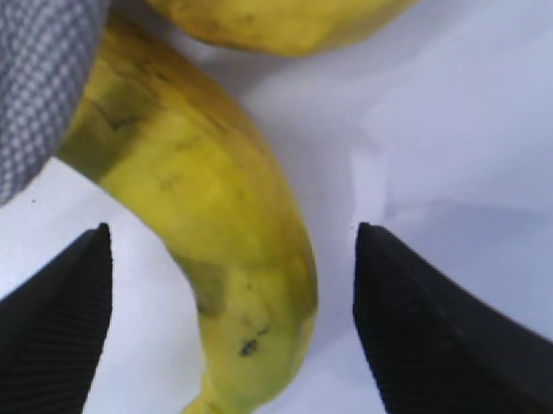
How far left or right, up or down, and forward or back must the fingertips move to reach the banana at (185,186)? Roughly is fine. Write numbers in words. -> left: nine millimetres / up: twenty-seven millimetres / back: eleven millimetres
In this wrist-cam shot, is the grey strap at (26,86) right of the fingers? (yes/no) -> no
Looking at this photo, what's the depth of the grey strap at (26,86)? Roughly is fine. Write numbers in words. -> seventy-five millimetres
